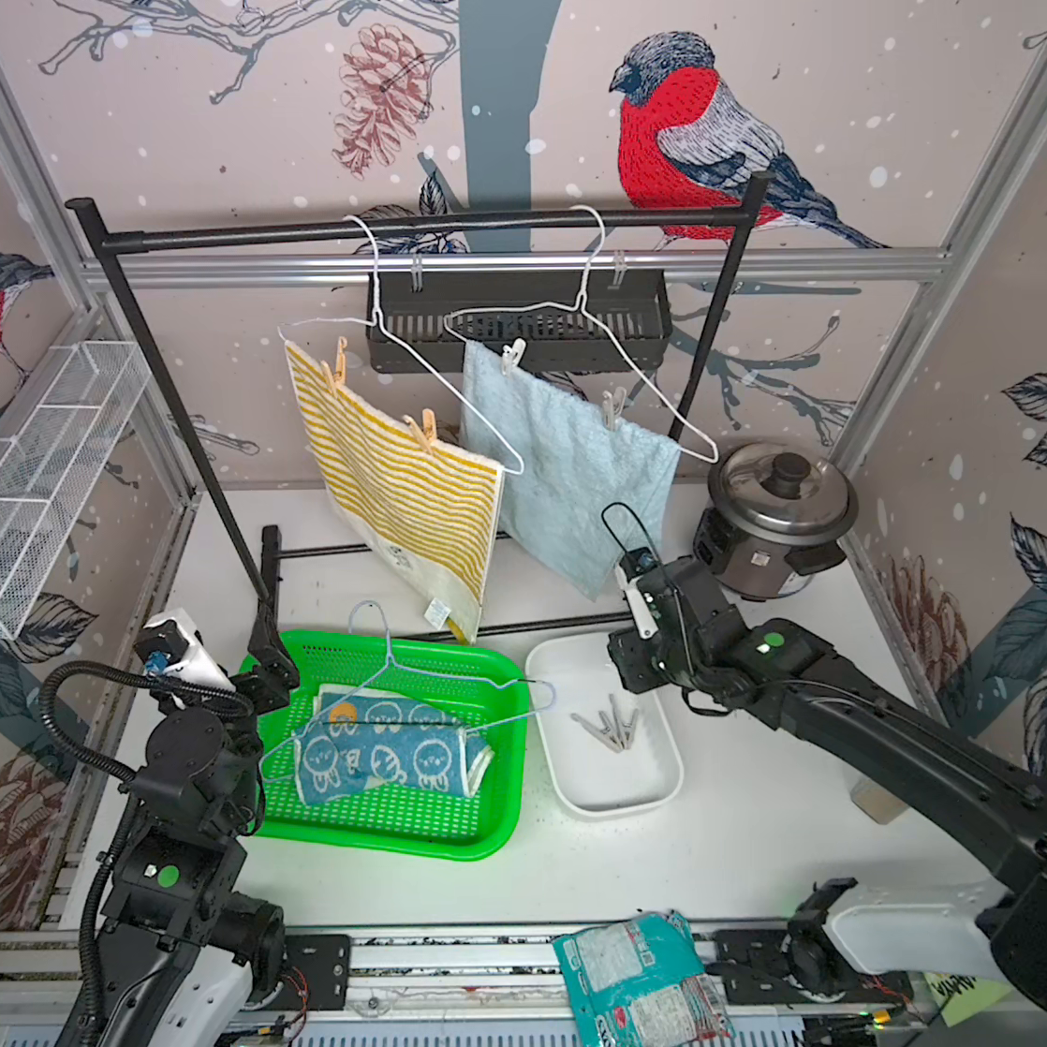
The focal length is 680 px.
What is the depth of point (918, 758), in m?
0.48
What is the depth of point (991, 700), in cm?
88.9
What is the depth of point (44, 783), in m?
0.89
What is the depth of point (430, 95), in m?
0.82
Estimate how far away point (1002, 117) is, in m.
0.82
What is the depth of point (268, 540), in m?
1.14
